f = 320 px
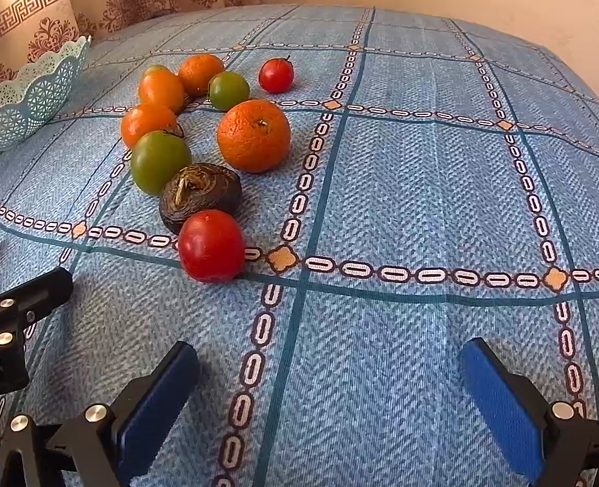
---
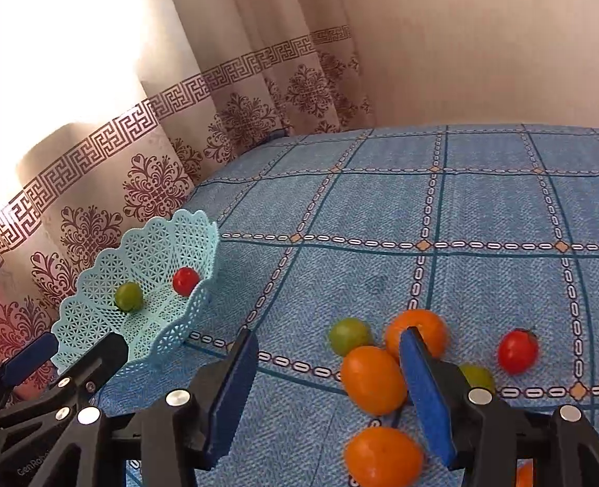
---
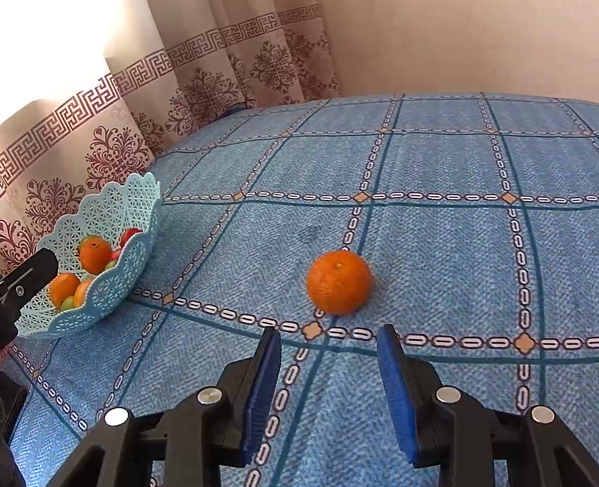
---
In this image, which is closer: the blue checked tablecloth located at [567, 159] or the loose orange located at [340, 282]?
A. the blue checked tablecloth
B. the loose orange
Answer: B
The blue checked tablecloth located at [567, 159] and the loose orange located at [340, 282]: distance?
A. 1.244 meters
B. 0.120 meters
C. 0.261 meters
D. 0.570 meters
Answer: C
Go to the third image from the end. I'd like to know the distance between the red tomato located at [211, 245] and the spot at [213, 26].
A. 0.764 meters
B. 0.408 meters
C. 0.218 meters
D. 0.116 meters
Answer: B
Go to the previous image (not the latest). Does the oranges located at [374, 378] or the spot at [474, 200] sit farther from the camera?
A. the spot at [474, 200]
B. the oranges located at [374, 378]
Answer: A
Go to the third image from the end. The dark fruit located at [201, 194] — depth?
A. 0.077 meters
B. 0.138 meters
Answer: B
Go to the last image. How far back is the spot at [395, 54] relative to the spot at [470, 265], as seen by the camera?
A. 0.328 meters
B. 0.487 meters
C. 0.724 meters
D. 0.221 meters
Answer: C
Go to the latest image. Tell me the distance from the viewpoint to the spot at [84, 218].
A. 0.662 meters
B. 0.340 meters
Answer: B
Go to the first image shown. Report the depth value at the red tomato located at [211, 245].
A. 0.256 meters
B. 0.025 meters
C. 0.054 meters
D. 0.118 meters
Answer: D
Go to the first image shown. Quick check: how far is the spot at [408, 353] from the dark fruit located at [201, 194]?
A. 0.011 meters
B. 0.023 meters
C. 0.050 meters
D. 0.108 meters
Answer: D
